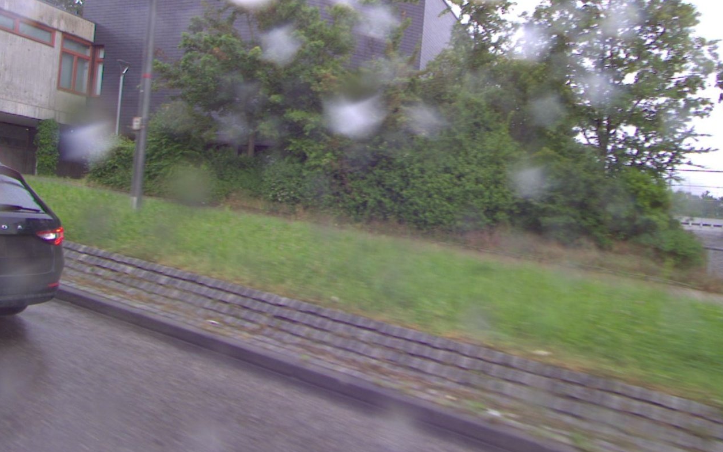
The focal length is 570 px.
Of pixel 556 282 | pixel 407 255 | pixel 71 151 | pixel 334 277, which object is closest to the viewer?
pixel 334 277

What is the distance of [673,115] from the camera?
654 inches

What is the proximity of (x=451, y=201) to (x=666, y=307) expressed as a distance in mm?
8606

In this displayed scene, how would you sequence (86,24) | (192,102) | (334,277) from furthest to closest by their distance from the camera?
(86,24)
(192,102)
(334,277)

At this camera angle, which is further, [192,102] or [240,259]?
[192,102]

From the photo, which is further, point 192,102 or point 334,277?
point 192,102

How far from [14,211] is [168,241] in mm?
3409

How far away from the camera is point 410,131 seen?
16.7 meters

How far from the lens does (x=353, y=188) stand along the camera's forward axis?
49.0ft

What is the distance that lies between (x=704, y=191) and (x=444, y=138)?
3847 cm

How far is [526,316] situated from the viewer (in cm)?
543

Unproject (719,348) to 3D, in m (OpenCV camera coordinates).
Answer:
(2.99, 0.98, 4.70)

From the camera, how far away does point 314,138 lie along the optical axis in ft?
53.2

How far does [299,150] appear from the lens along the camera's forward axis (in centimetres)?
1611

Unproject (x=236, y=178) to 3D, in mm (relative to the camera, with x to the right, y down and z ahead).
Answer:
(-3680, -1378, 16931)

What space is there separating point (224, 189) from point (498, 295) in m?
12.2

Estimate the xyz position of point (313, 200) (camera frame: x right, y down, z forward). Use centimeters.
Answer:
(-129, -68, 1541)

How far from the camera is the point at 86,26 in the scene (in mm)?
26847

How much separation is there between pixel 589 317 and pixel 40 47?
88.0 ft

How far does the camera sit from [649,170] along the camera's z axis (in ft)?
54.3

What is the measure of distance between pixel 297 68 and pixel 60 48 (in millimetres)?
15909

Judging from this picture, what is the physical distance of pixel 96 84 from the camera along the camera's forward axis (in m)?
27.7

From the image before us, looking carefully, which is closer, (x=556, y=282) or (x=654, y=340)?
(x=654, y=340)
